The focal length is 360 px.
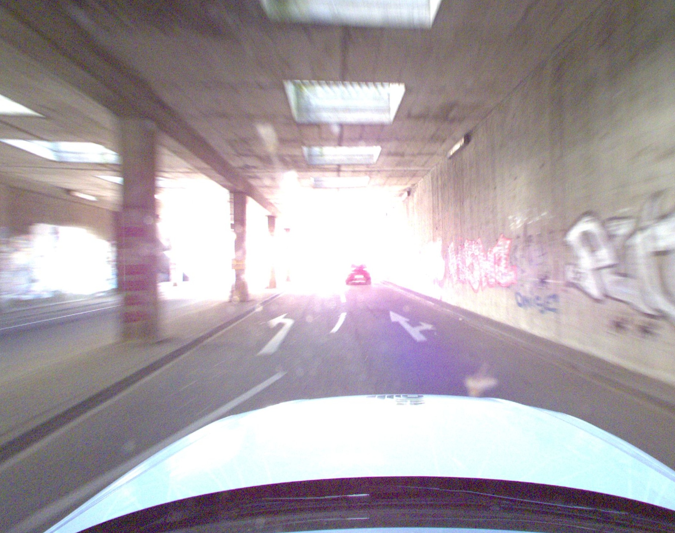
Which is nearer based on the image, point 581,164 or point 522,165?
point 581,164

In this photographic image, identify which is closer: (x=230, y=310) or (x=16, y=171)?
(x=230, y=310)

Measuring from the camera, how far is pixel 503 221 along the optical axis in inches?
300

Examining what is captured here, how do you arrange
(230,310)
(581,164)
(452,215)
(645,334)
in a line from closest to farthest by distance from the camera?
(645,334)
(581,164)
(452,215)
(230,310)

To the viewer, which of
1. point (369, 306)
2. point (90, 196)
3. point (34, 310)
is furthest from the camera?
point (90, 196)

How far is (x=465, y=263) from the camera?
1004 centimetres

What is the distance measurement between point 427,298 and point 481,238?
217 inches

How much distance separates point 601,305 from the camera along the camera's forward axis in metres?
4.65

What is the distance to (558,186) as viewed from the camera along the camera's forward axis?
219 inches

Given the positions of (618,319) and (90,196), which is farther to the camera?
(90,196)

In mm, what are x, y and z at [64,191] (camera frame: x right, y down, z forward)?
(-11561, -3232, 17380)

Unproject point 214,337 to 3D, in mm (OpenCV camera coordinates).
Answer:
(-2561, 1511, 8268)

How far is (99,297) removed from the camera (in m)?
20.0

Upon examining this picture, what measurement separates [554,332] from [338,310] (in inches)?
284

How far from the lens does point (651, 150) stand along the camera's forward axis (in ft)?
12.3

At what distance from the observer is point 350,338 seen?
24.9 feet

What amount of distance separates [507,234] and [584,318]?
283 centimetres

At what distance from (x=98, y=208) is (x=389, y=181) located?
1465 centimetres

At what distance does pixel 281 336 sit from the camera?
8161 mm

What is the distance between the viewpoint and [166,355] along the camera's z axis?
639 cm

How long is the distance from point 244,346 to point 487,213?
625 centimetres

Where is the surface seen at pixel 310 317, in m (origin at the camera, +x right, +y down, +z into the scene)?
(-0.70, 1.46, 10.70)

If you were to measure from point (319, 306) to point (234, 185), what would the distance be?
505 cm
